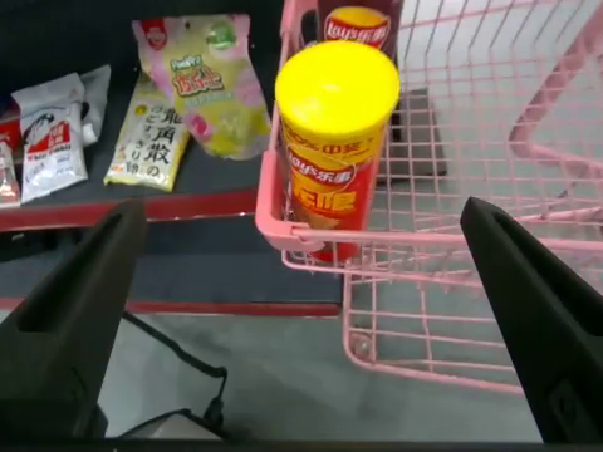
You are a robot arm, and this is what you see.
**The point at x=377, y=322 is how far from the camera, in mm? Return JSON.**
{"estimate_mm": 916}

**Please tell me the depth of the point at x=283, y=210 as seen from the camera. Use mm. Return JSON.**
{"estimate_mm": 326}

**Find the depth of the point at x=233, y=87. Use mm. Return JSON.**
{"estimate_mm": 512}

